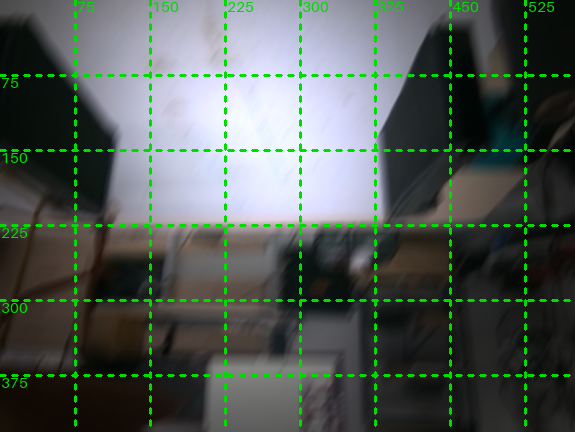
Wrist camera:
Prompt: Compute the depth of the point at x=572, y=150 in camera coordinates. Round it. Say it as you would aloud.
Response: One hundred centimetres.

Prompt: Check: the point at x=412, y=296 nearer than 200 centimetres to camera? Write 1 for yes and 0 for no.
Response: 0

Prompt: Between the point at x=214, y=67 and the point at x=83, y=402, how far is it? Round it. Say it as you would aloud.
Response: Twenty-six centimetres.

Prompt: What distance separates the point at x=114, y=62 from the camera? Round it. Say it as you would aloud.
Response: Twenty-two centimetres.

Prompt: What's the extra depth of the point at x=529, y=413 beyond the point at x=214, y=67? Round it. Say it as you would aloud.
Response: Two hundred twenty-seven centimetres.

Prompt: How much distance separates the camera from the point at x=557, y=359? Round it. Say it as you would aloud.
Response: Two hundred twenty-seven centimetres.

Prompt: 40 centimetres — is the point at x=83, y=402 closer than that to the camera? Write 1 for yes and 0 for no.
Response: 1

